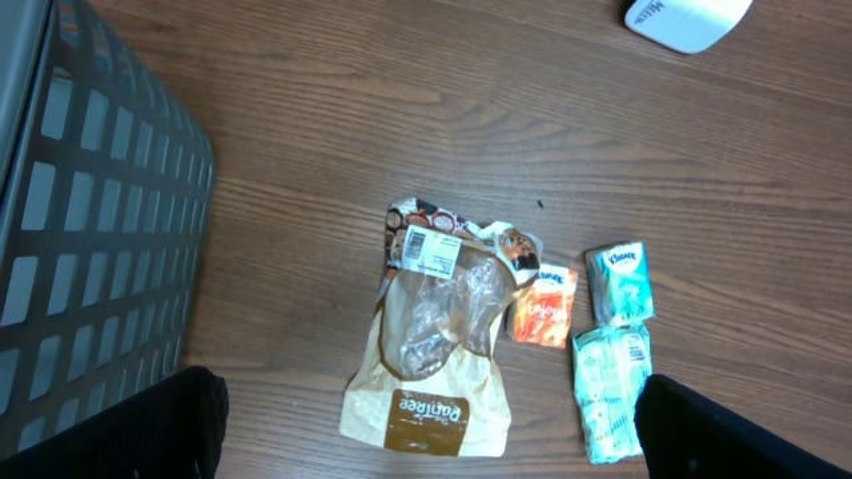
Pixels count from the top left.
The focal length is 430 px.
How much distance separates the camera from the white barcode label located at (x=430, y=250)?
about 37.8 cm

What lateral offset do the fingertips have to make up to be aligned with the white barcode label located at (x=430, y=250)?
0.2 cm right

